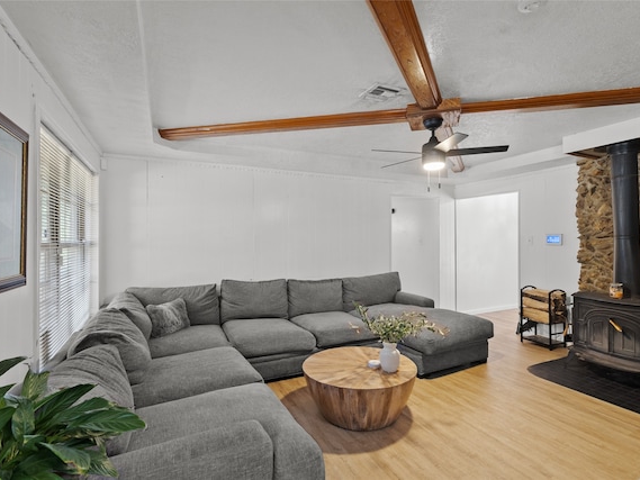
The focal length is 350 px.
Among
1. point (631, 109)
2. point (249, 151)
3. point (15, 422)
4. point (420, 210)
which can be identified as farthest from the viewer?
point (420, 210)

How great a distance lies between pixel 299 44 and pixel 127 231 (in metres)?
3.11

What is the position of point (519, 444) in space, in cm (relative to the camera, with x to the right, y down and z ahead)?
(136, 140, 239)

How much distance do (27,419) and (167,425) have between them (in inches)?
41.3

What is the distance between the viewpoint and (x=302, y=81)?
246cm

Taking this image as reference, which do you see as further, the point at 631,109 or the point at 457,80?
the point at 631,109

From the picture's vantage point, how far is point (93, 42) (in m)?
1.74

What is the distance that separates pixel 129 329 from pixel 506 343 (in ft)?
14.6

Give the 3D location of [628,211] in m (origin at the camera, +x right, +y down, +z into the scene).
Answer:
(3.05, -0.28, 3.43)

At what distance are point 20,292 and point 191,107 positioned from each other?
6.01ft

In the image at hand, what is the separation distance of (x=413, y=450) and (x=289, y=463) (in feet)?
3.79

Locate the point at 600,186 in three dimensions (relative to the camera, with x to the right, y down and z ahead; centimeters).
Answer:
(323, -62, 400)

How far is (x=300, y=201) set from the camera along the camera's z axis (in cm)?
497

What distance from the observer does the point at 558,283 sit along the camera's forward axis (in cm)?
467

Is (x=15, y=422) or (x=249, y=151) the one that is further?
(x=249, y=151)

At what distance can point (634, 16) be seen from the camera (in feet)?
5.68

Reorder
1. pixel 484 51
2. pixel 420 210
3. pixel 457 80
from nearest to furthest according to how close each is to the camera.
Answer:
pixel 484 51 → pixel 457 80 → pixel 420 210

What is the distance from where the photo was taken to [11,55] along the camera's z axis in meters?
1.64

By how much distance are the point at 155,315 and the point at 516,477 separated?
3.14 metres

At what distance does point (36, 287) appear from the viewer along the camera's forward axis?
194 centimetres

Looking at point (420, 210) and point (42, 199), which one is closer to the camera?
point (42, 199)

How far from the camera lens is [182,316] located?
3.71 meters

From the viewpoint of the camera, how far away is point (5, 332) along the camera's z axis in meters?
1.60
